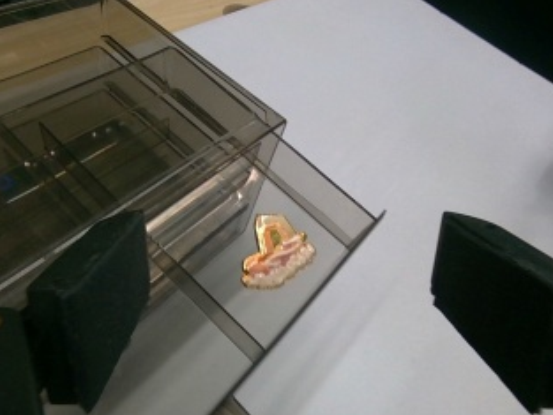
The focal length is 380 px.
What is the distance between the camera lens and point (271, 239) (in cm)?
16.6

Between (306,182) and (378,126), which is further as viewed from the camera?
(378,126)

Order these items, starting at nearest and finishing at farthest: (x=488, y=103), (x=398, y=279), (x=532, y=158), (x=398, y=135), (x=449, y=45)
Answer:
(x=398, y=279) < (x=398, y=135) < (x=532, y=158) < (x=488, y=103) < (x=449, y=45)

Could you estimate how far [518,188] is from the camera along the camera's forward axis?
1.198 feet

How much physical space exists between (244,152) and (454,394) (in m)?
0.197

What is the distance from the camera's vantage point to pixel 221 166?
0.167m

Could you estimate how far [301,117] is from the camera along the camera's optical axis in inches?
13.37

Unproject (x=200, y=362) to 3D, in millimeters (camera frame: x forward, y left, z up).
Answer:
(208, 42, -85)

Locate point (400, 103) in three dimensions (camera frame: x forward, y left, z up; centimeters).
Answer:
(39.0, -12.3, 10.4)

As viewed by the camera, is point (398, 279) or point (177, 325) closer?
point (177, 325)

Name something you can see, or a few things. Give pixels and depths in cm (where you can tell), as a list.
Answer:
- small gold-and-pink badge-like trinket (278, 253): 16.6 cm
- smoky clear-plastic organizer box (62, 165)

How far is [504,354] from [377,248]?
0.684ft

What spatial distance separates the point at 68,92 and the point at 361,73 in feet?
0.943

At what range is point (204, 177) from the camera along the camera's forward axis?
16.1 centimetres

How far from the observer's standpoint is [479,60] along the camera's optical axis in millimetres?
482

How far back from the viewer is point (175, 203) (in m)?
0.156

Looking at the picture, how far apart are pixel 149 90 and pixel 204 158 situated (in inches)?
3.74

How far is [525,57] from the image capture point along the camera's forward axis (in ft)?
1.862
